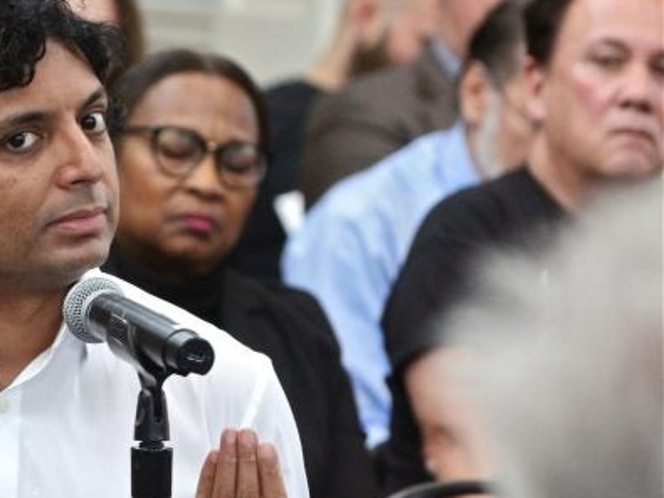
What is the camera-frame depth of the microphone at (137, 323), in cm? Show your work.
Edge pixels: (70, 288), (207, 374)
Actual size across the line of sight ~ 17.1 cm
Apparent size = sqrt((207 - 70)**2 + (374 - 288)**2) = 162 px
Focal length ~ 4670 px
Distance from the camera = focal length * actual size / apparent size = 4670 * 17.1 / 162 = 492.9 cm
